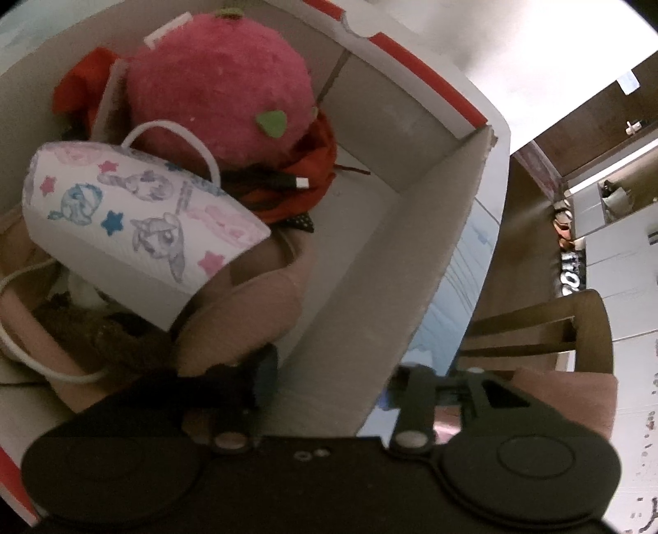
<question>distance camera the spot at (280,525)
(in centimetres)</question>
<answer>4.0 centimetres</answer>
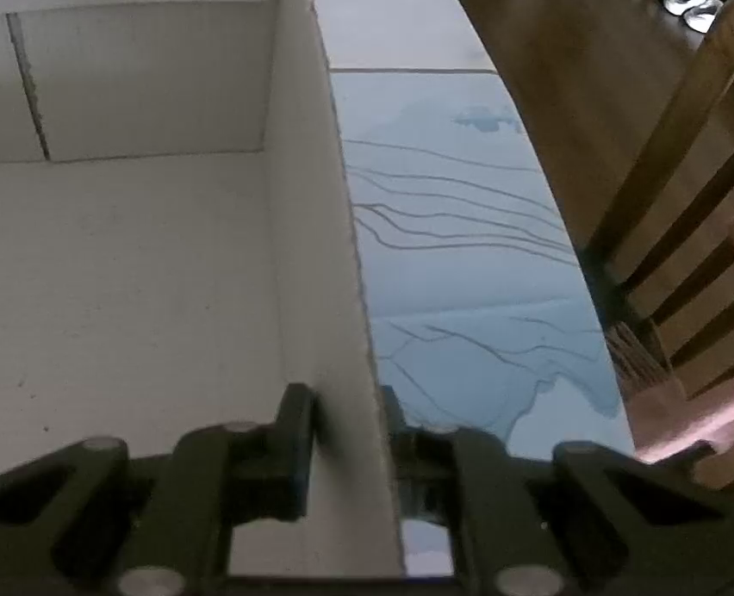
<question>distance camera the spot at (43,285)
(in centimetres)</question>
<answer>23.4 centimetres</answer>
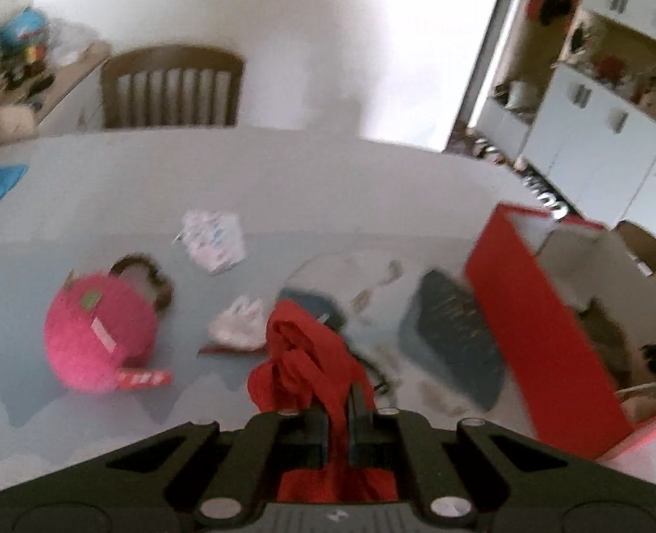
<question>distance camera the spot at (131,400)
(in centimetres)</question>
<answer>28.0 centimetres</answer>
